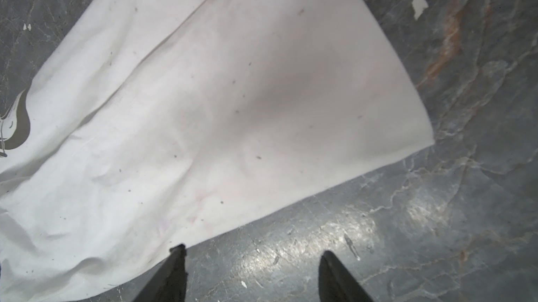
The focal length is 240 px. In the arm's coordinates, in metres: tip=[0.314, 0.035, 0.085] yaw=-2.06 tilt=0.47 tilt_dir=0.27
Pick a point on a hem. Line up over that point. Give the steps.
Hem: at (295, 193)
Spot straight below the gripper: (295, 190)
Offset right in the picture ~ 0.000 m
Offset up in the picture ~ -0.001 m
Picture right, in the arm's axes = (cos(yaw), sin(yaw)) = (cos(-2.06), sin(-2.06)) = (-0.470, -0.883)
Picture up, in the arm's axes = (-sin(yaw), cos(yaw)) = (0.883, -0.470)
Move = offset right * picture right + offset up * picture up = 0.000 * (-0.470, -0.883) + (-0.001) * (0.883, -0.470) = (-0.001, 0.000) m
Goal = tip + move = (0.314, 0.035) + (-0.001, 0.000) = (0.313, 0.035) m
Length of the move = sqrt((-0.001)**2 + 0.000**2) = 0.001 m
Lined up to begin with (within 0.02 m)? 0.001 < 0.02, so yes
